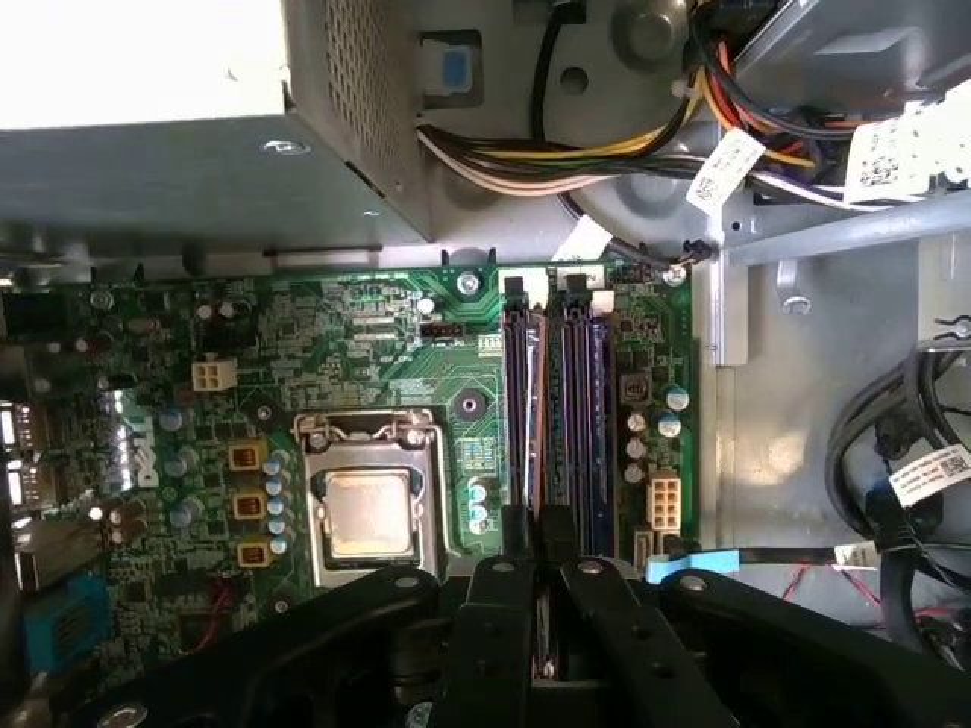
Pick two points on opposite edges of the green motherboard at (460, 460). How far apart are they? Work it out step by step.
True size ≈ 24.2 cm
Endpoints: (35, 490), (691, 444)
Apparent size = √((691 - 35)² + (490 - 444)²) = 658 px
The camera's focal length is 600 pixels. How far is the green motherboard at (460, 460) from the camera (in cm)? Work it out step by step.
Depth = focal length × true size / apparent size = 600 × 24.2 / 658 = 22.1 cm
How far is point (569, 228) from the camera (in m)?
0.217
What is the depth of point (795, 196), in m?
0.196
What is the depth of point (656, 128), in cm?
21.4
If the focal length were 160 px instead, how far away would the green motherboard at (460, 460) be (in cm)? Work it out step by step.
Depth = focal length × true size / apparent size = 160 × 24.2 / 658 = 5.9 cm
